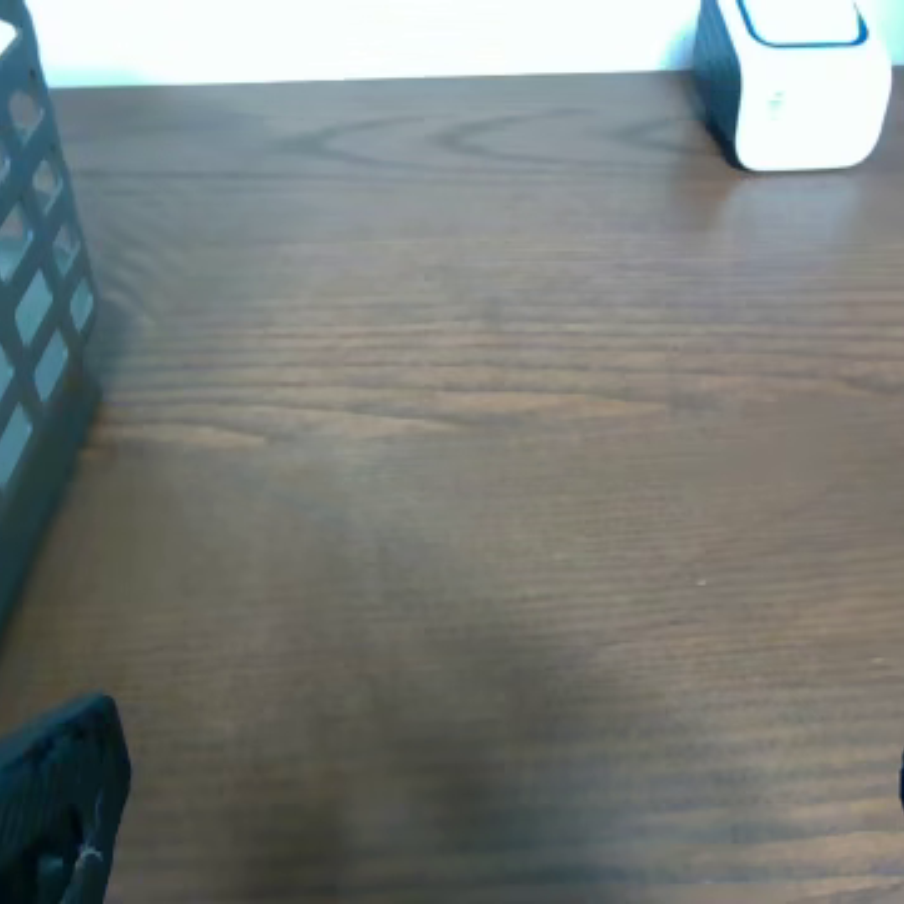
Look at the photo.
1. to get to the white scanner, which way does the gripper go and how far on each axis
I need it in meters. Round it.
Right 0.15 m, up 0.07 m, forward 0.41 m.
